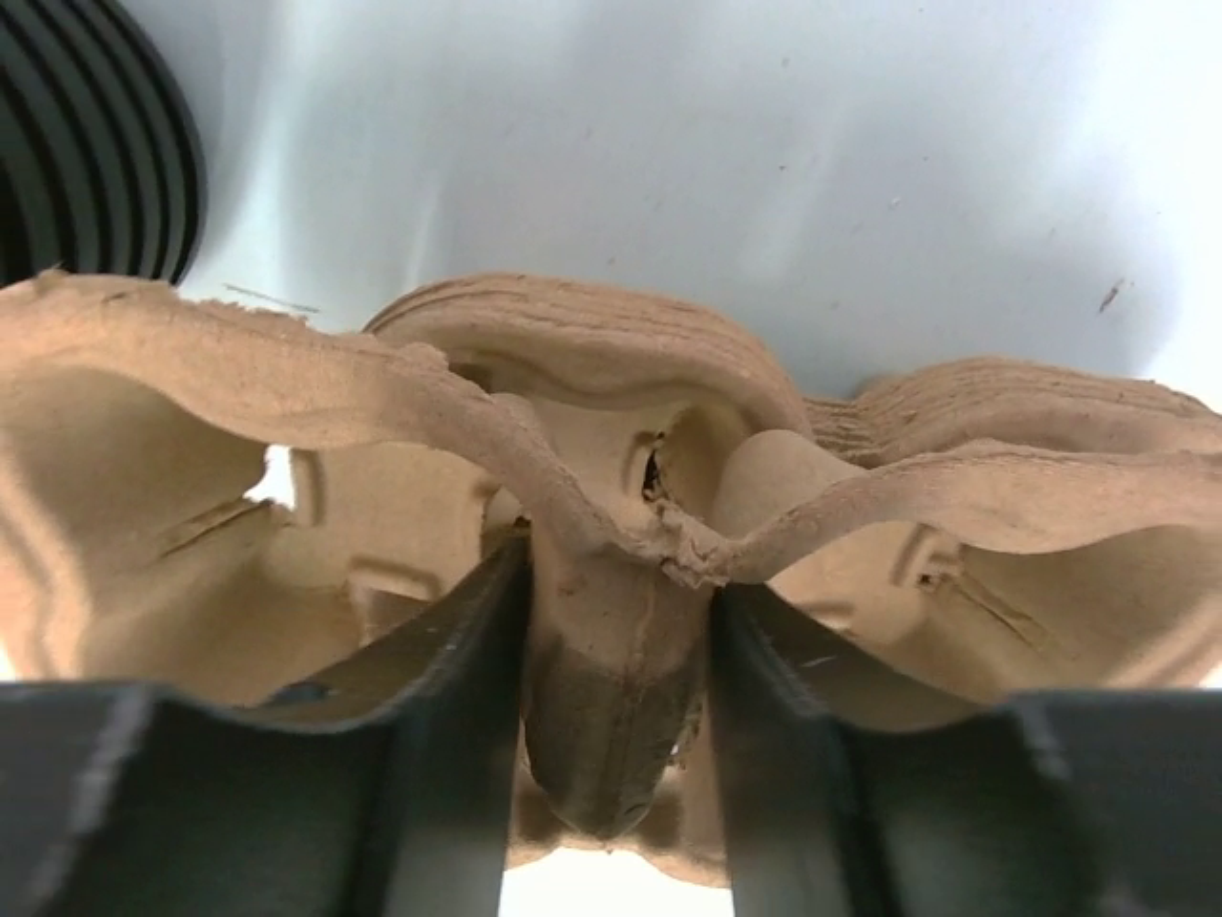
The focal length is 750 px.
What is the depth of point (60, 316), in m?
0.10
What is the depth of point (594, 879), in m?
0.32
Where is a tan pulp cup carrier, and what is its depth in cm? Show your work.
Pixel: (999, 524)
Opposite edges: (573, 843), (629, 292)
Apparent size = √((629 − 573)² + (843 − 292)²) = 554 px
Physical size ≈ 9.6 cm
Depth = focal length × physical size / apparent size = 750 × 9.6 / 554 = 13.0 cm
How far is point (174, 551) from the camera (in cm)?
13.8
